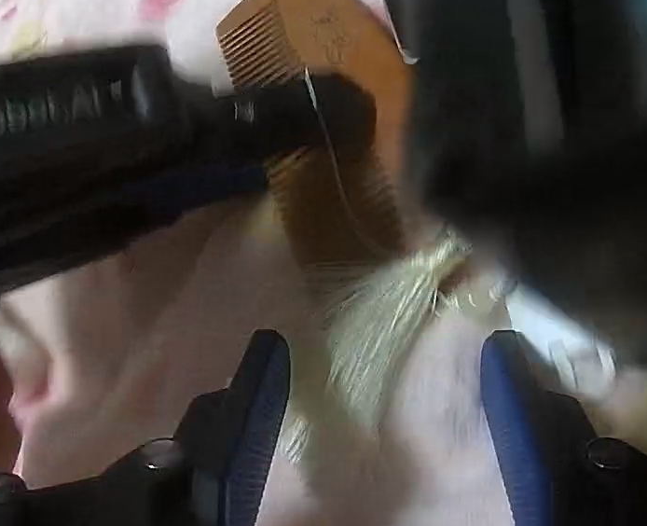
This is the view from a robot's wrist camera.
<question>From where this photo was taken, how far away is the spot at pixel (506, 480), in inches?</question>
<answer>3.6 inches</answer>
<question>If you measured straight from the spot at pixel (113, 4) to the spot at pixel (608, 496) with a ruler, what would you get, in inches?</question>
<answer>8.8 inches</answer>
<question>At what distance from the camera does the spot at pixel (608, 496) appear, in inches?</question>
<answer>2.8 inches</answer>
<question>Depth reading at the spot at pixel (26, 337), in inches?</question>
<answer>7.2 inches</answer>
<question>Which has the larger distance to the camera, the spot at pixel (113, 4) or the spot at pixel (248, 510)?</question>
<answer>the spot at pixel (113, 4)</answer>
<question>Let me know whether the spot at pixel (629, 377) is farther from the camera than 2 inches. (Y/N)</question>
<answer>Y</answer>
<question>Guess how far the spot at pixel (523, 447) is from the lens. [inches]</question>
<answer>3.3 inches</answer>
